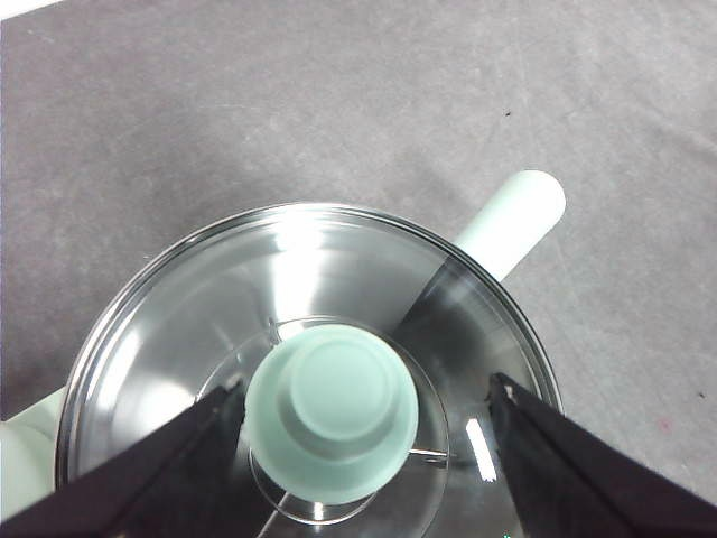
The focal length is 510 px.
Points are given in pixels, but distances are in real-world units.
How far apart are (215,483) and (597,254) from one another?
0.344m

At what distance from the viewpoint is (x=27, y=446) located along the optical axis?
20.3cm

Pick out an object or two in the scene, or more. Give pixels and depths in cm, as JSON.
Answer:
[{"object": "lid knob", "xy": [333, 411], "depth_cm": 12.4}]

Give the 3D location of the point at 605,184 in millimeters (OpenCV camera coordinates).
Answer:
(190, -68, 408)

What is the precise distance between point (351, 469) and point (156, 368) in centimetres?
7.9

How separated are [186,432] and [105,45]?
1.339ft

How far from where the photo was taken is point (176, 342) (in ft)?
0.570

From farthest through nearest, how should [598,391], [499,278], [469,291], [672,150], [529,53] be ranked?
1. [529,53]
2. [672,150]
3. [598,391]
4. [499,278]
5. [469,291]

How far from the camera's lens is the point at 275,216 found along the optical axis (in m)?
0.185

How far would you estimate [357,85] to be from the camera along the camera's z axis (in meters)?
0.418

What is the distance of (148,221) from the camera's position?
1.124ft

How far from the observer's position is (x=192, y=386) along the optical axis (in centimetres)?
17.4

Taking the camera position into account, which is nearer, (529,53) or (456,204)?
(456,204)

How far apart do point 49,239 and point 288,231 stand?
0.742 feet

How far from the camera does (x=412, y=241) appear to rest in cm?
19.1

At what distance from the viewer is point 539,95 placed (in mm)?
440

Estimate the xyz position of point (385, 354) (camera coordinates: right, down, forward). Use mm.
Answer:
(5, 22, 134)

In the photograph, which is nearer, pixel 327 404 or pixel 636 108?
pixel 327 404
